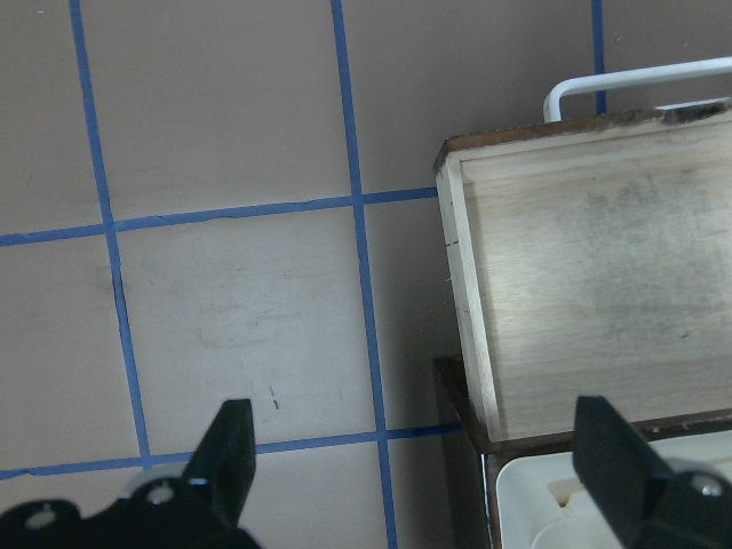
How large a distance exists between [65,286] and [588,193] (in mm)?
485

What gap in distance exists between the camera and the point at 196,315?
20.71 inches

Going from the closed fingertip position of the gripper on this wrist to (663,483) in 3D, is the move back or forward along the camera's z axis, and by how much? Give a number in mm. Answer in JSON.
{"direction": "back", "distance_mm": 54}

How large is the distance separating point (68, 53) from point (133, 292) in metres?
0.232

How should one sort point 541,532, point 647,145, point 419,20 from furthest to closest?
point 419,20, point 647,145, point 541,532

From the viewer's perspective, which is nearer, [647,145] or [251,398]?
[647,145]

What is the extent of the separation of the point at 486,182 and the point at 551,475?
0.212 metres

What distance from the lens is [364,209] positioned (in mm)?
518

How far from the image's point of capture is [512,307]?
40.4 cm

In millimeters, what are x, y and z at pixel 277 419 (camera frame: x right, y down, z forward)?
(-98, 147, 538)

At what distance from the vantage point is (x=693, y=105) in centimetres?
35.7

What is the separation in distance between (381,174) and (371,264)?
88 millimetres

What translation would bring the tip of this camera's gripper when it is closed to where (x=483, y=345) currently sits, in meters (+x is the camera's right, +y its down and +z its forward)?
(0.062, 0.011, 0.206)

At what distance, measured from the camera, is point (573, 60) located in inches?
19.96

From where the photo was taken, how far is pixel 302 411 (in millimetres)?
537

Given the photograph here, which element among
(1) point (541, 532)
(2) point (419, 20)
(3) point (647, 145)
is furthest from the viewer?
(2) point (419, 20)

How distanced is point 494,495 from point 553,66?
39.0cm

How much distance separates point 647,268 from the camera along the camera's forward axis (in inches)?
15.98

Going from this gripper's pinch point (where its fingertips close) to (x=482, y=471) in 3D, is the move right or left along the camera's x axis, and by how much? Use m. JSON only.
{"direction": "right", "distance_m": 0.054}

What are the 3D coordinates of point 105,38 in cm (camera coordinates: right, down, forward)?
(-25.2, -22.0, 49.9)

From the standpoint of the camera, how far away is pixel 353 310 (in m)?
0.528

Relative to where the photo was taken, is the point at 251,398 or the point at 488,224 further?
the point at 251,398

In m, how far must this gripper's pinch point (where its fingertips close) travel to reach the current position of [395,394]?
0.386

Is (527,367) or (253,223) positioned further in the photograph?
(253,223)

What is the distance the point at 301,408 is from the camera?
537 millimetres

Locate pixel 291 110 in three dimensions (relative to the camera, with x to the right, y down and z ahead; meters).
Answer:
(-0.080, -0.154, 0.508)

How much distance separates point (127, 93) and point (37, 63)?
0.089m
